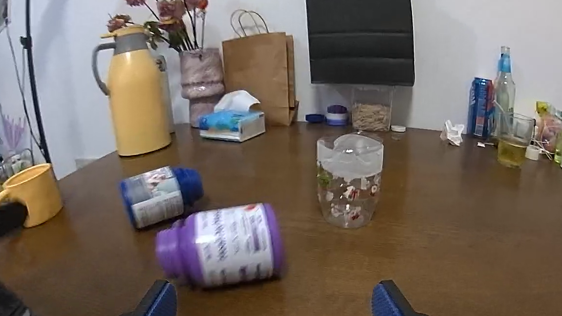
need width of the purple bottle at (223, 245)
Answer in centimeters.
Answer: Around 6.4 centimeters, I'd say.
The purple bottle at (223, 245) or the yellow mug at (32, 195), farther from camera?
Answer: The yellow mug is further.
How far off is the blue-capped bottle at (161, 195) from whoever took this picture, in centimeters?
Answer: 33.0 centimeters from the camera.
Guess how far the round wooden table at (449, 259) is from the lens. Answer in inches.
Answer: Maybe 10.2 inches.
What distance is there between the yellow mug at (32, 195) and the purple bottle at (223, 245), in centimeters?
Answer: Estimated: 35.7 centimeters.
